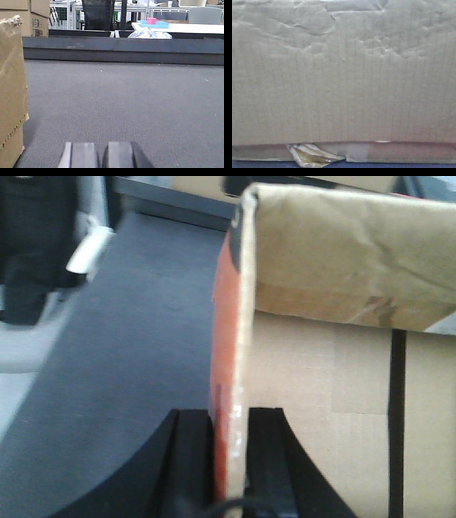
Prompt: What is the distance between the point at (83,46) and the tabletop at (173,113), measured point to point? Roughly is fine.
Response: 527 mm.

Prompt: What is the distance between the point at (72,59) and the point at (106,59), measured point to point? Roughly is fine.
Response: 126 mm.

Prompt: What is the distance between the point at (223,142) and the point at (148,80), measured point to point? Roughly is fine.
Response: 338 mm.

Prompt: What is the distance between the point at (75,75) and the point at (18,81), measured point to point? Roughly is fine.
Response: 459 mm.

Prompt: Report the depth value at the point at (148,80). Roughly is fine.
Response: 783 mm.

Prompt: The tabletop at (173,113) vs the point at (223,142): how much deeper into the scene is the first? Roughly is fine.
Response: 105 mm.

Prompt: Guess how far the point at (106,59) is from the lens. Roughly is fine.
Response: 1007 mm.

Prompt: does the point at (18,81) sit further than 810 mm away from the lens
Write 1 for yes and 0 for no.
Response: 0

